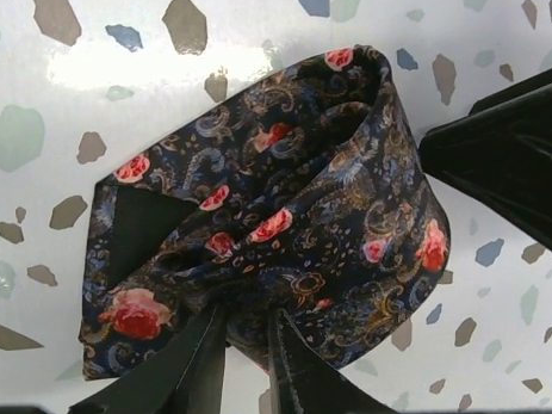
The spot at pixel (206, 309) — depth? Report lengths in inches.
That's 5.4 inches.
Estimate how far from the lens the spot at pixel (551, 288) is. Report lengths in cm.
25.2 centimeters from the camera.
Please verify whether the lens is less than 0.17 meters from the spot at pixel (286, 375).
Yes
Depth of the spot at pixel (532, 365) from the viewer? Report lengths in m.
0.257 meters.
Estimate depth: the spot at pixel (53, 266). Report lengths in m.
0.155 meters, roughly.
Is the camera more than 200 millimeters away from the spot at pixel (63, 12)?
No
